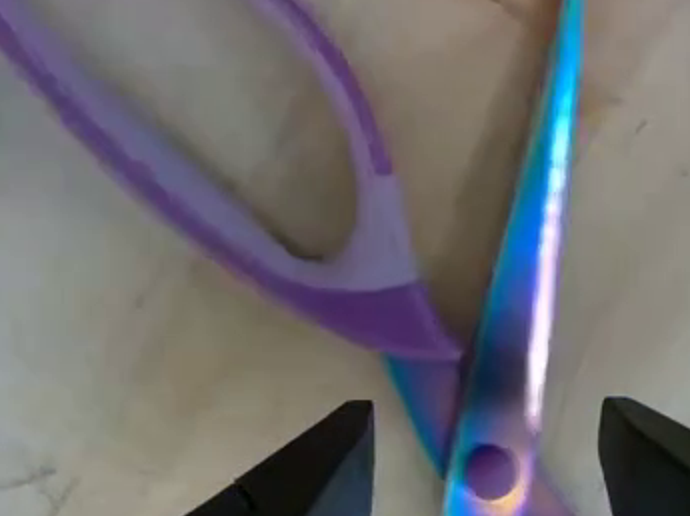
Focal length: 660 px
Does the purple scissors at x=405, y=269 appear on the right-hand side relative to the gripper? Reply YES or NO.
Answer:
NO
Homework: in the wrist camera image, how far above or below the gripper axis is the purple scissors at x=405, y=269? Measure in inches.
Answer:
1.0 inches up
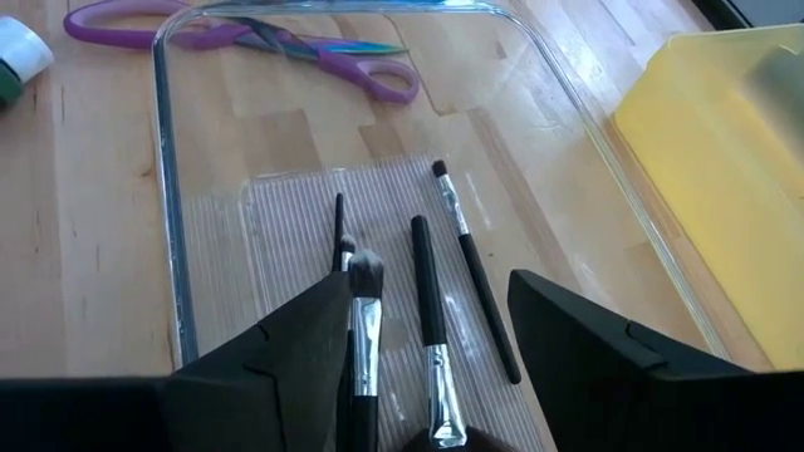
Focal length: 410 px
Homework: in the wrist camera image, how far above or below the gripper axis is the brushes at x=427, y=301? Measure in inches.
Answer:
2.3 inches down
